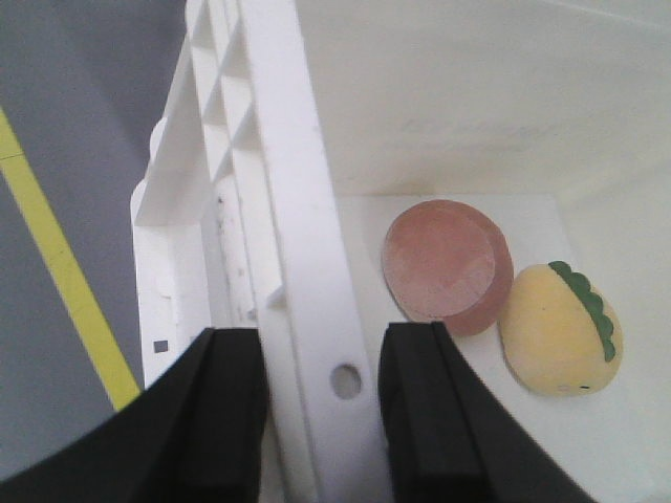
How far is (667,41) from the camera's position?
27.5 cm

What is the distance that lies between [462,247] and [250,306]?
26.9 centimetres

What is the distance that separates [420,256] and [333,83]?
154 mm

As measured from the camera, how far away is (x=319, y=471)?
0.08m

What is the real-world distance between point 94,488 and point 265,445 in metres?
0.04

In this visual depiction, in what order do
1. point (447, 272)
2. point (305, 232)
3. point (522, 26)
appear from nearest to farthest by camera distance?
point (305, 232)
point (522, 26)
point (447, 272)

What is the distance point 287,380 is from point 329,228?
0.093 feet

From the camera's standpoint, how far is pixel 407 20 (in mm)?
212

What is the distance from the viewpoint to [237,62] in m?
0.12

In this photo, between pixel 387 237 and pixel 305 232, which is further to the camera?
pixel 387 237

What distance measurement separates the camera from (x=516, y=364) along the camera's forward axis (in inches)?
13.83

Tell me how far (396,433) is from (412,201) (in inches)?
12.62

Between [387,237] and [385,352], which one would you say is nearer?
[385,352]

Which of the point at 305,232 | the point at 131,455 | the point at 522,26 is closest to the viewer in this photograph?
the point at 131,455

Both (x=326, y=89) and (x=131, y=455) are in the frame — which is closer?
(x=131, y=455)

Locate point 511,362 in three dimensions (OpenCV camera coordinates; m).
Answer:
(0.128, 0.091, 0.355)

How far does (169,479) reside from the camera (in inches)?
2.71

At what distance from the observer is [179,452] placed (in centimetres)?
7.4

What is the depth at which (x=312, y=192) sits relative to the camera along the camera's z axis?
0.10 meters

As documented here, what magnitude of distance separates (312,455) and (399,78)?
20.2 cm

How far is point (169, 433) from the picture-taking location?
71 millimetres

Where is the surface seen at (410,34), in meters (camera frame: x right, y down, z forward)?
(0.037, -0.082, 0.219)

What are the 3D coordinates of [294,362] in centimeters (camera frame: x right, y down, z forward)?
(-0.5, 2.2, 8.5)
